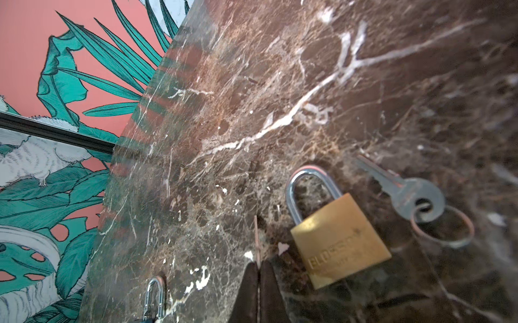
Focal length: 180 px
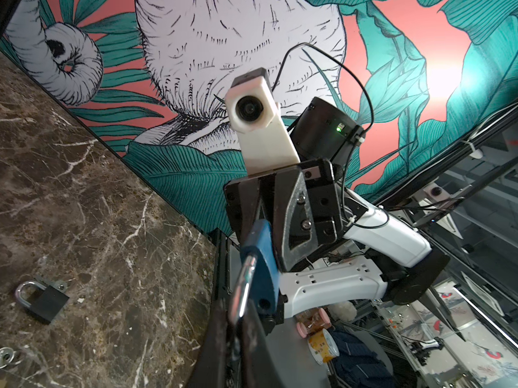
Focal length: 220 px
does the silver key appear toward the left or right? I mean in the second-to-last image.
Right
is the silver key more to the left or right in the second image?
Left
